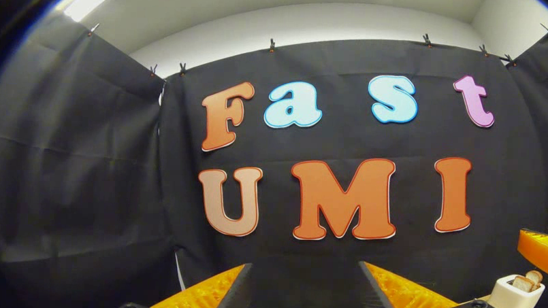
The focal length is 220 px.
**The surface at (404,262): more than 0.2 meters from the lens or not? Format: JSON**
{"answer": true}

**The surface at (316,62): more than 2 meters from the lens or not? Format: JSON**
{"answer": false}

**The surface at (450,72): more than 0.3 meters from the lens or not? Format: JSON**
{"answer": true}

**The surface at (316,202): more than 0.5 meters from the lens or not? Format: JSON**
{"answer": true}

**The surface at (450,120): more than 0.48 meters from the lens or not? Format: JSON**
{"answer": true}

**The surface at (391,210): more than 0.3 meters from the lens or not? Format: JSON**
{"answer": true}

